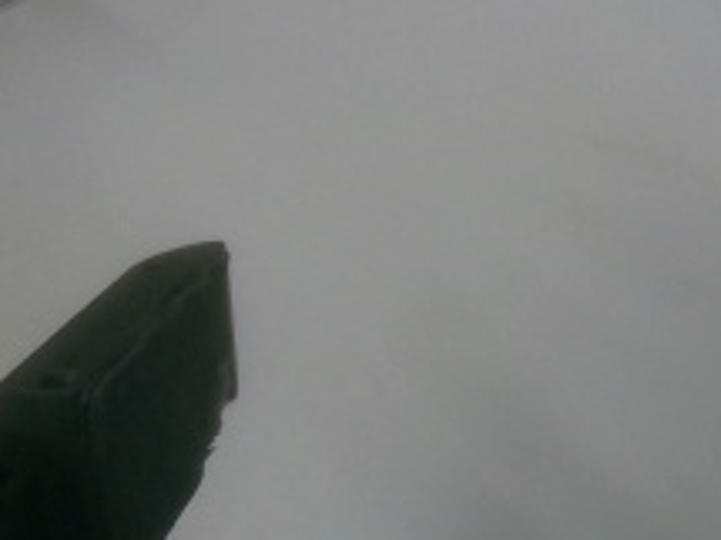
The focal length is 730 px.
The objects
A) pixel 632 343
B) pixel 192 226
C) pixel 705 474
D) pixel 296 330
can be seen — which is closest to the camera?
pixel 705 474

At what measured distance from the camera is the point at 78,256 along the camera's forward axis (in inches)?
9.92

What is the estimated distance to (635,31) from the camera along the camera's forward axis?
275mm

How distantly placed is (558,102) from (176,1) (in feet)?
0.62

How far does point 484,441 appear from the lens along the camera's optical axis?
18.7 cm

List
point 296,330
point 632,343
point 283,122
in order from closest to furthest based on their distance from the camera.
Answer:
point 632,343
point 296,330
point 283,122

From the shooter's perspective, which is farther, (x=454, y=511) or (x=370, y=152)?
(x=370, y=152)

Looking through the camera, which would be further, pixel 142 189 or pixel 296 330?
pixel 142 189

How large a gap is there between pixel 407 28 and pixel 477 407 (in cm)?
17.5

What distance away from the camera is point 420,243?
23.0 cm

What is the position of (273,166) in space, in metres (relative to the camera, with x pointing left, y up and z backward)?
(0.030, 0.037, -0.263)

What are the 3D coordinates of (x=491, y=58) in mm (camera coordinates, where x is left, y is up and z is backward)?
(-52, 83, -279)

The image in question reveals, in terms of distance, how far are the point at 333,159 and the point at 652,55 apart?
0.13 meters

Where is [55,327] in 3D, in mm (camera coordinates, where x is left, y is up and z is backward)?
(92, -17, -234)

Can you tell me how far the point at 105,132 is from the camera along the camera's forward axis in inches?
11.44

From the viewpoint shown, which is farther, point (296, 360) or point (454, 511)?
point (296, 360)

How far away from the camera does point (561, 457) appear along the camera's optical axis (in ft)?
0.59

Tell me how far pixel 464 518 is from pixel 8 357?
0.14m

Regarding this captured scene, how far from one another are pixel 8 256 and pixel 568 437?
192 millimetres

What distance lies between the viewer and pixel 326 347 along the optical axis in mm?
213

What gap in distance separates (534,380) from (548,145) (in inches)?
3.58

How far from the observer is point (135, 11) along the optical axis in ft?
1.12

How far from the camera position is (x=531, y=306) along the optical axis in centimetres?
20.8
